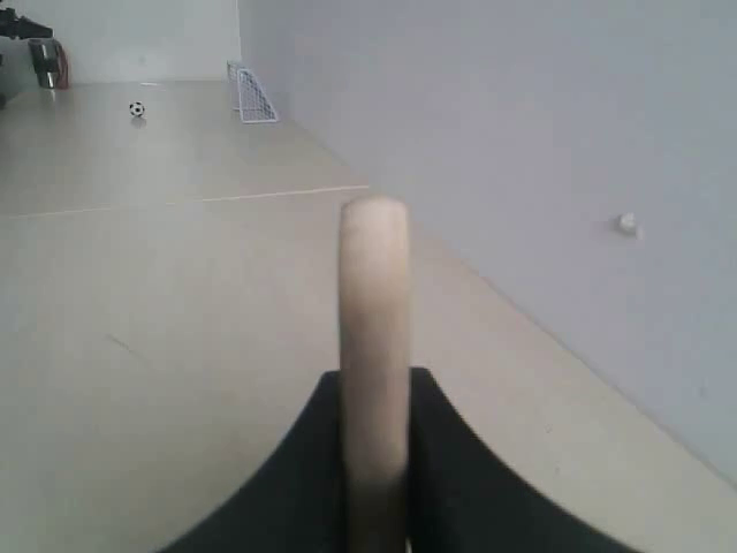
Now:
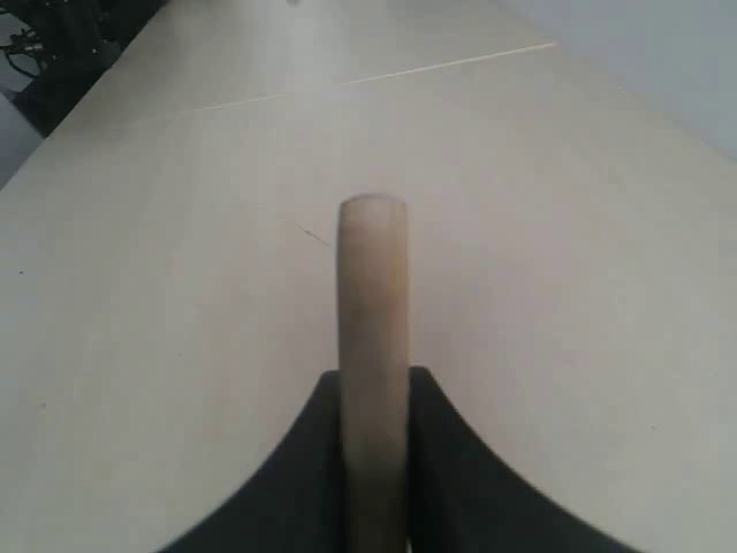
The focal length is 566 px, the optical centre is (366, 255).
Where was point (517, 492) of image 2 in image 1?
on the gripper
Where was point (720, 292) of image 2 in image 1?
[470, 395]
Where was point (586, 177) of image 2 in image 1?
hidden
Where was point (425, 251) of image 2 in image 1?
[229, 361]
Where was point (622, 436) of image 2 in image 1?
hidden
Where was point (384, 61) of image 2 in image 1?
[217, 187]
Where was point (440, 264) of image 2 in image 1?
[241, 373]
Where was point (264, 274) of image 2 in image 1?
[57, 384]
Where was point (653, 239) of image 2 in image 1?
[425, 351]
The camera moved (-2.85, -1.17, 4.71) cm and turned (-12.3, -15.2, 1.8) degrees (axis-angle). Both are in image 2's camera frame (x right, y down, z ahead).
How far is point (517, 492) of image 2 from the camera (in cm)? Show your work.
In image 1: it moves with the camera, so can't triangulate
Depth by eye ≈ 7.4 cm
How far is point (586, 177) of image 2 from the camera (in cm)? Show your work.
In image 1: hidden, so can't triangulate
Depth by eye ≈ 47.8 cm
